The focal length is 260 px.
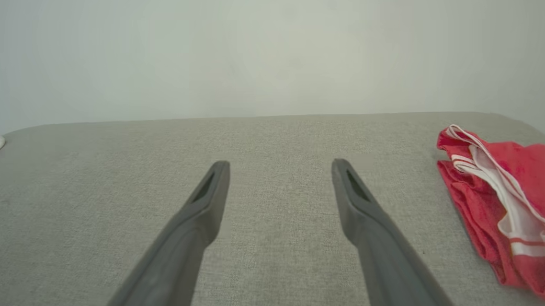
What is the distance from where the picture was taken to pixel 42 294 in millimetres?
212

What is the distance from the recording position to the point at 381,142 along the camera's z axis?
341mm

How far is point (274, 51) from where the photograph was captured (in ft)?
1.948

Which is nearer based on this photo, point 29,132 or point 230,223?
point 230,223

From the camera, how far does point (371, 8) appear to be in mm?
519

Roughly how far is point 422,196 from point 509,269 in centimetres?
9.3

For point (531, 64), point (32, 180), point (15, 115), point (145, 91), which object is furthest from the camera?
point (15, 115)

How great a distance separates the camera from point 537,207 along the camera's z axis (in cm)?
18.3

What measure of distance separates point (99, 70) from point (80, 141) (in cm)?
33.4

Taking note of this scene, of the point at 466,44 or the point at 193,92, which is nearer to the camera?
the point at 466,44

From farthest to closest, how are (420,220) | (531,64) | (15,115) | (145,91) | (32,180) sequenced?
(15,115)
(145,91)
(531,64)
(32,180)
(420,220)

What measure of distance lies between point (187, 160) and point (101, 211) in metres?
0.112

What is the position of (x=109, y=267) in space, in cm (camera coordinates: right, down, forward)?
(-14.0, 9.9, 22.5)

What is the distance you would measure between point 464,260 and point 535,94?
0.613 metres

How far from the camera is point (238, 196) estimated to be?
27.8 cm

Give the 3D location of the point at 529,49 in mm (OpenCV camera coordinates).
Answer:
(546, -221, 498)

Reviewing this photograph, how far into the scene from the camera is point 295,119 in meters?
0.446

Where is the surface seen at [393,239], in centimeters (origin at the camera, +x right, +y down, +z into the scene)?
(3.4, 2.5, 7.0)

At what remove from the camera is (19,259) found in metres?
0.243

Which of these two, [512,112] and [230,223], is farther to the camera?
[512,112]

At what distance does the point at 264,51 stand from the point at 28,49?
624mm

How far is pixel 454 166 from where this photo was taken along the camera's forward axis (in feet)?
0.803

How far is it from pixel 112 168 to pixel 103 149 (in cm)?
7.7
